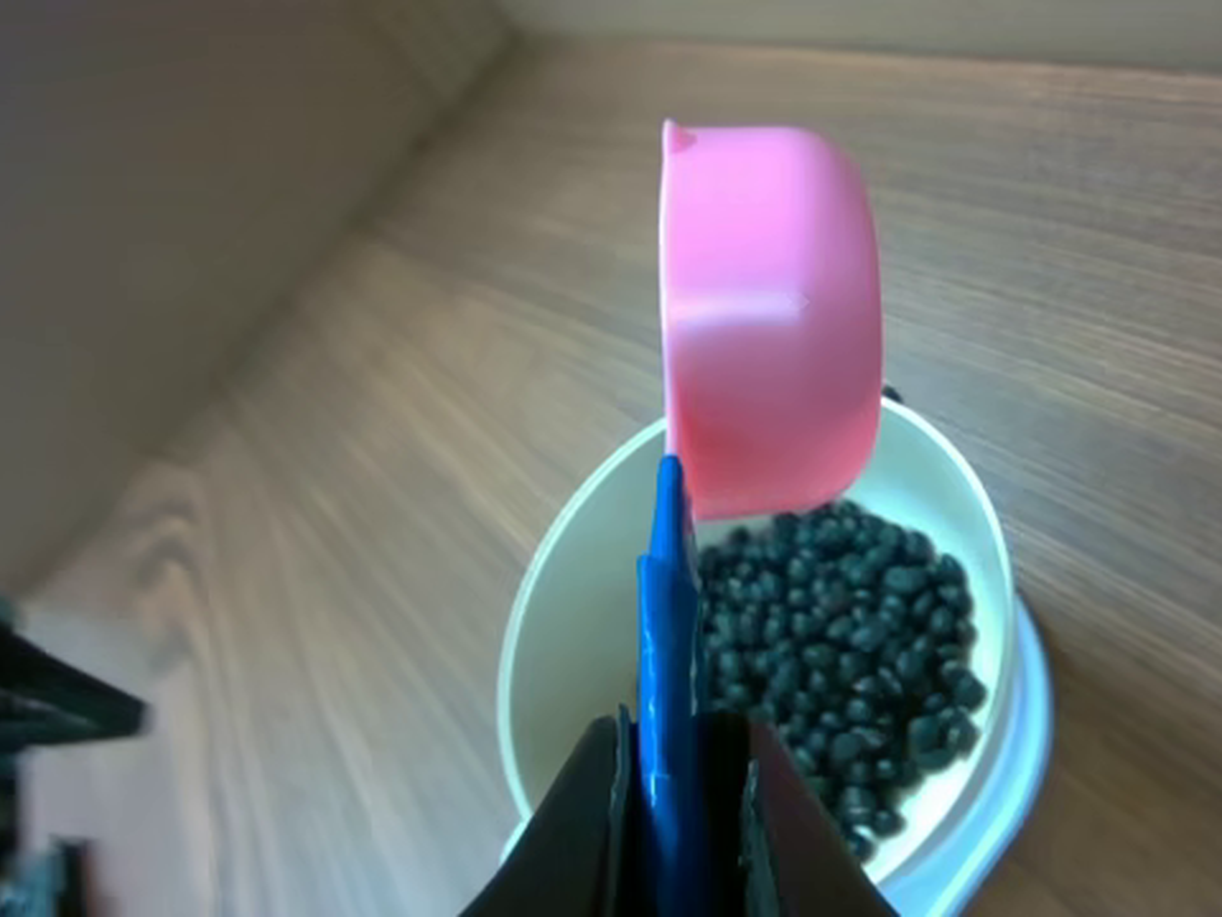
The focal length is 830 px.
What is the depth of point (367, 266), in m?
0.78
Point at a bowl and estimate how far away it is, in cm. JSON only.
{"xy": [571, 627], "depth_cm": 30.0}
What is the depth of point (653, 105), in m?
0.64
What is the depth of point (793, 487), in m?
0.14
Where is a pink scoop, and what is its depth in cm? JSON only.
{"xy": [767, 250], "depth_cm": 12.6}
